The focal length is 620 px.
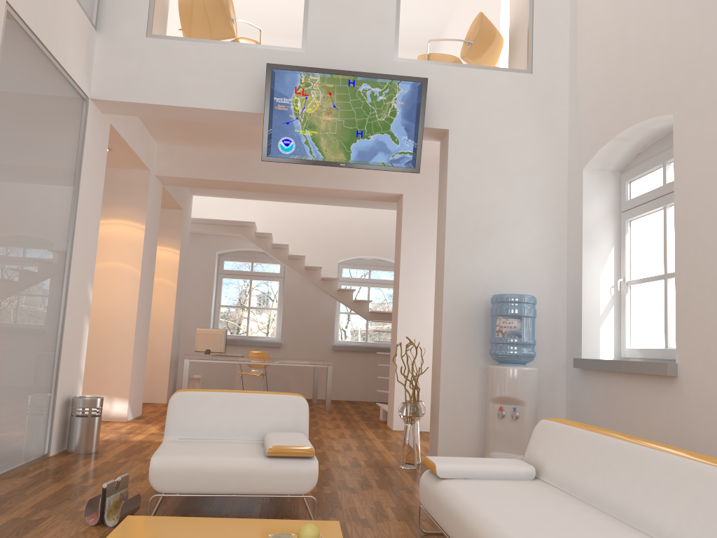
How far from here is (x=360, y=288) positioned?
1395cm

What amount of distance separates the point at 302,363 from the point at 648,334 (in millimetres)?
6404

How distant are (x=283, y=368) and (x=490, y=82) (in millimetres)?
7280

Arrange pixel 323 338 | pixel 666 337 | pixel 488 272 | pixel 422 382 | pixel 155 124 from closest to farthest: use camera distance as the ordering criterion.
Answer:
1. pixel 666 337
2. pixel 488 272
3. pixel 155 124
4. pixel 422 382
5. pixel 323 338

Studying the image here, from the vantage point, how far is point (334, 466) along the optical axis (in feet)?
17.0

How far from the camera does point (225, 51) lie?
18.1 ft

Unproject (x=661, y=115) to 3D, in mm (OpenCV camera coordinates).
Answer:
(2061, -1046, 4225)

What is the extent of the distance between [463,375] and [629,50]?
2898 millimetres

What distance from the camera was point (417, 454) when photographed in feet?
18.0

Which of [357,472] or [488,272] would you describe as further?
[488,272]

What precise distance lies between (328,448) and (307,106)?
3.23 metres

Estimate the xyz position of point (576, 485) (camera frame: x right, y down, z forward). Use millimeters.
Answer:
(1004, 997, 2858)

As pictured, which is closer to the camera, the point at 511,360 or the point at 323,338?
the point at 511,360

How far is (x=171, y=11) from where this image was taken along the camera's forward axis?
552 cm

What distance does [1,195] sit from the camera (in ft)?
12.9

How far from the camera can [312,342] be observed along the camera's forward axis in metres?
11.6

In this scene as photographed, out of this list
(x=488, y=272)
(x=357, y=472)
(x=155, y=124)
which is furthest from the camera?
(x=155, y=124)

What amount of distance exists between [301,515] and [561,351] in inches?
115

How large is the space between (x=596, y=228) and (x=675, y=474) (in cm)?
336

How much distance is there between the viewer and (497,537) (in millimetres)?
2262

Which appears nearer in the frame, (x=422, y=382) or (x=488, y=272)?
(x=488, y=272)

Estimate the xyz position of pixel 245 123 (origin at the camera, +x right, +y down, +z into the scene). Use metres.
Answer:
(-1.05, -1.35, 5.75)

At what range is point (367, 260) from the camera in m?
12.3
